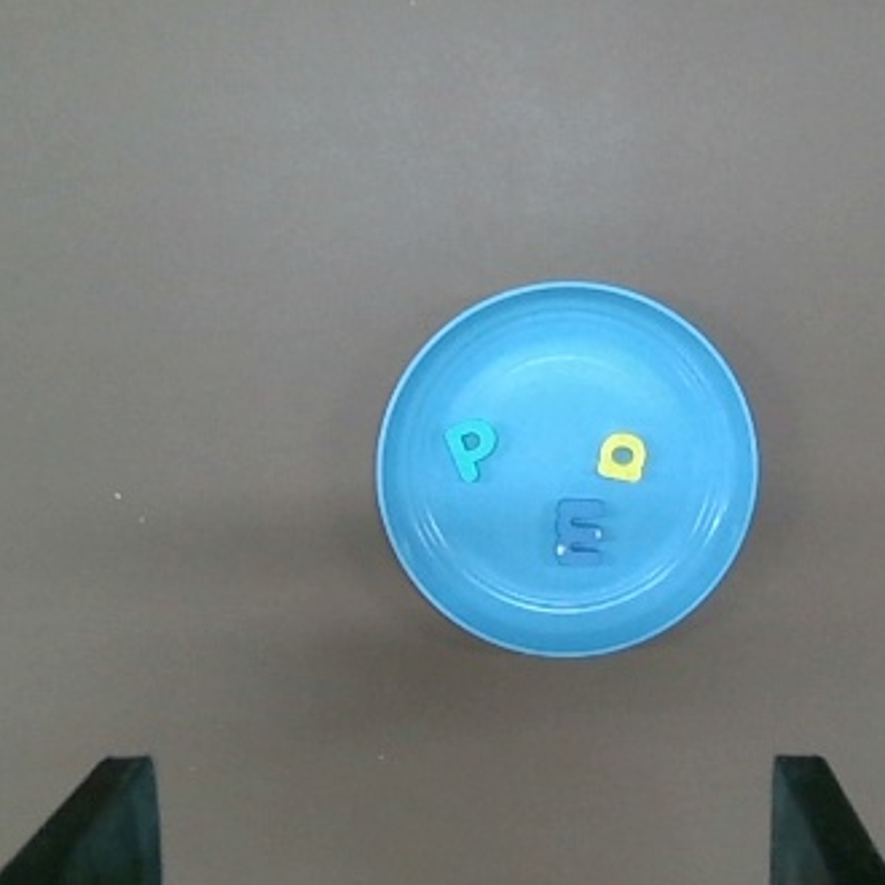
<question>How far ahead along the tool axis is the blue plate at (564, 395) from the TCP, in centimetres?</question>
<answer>39.3 centimetres</answer>
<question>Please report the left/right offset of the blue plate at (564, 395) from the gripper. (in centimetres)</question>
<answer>2.6 centimetres to the right</answer>
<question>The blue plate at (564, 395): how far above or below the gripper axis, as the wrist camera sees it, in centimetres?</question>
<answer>2.3 centimetres up</answer>
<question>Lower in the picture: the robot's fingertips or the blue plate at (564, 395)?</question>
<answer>the robot's fingertips</answer>
